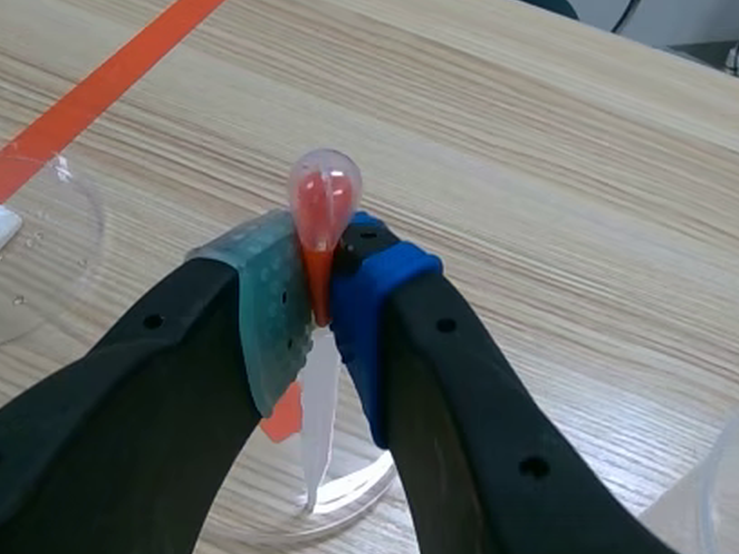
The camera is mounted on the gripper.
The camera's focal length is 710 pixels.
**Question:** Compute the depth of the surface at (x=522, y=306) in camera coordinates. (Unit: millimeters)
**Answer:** The photo places the surface at (x=522, y=306) at a depth of 279 millimetres.

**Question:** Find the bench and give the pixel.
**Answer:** (x=613, y=158)

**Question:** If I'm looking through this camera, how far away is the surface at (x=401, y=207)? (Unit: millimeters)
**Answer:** The surface at (x=401, y=207) lies at roughly 300 millimetres from the camera.

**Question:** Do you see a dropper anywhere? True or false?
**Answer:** true

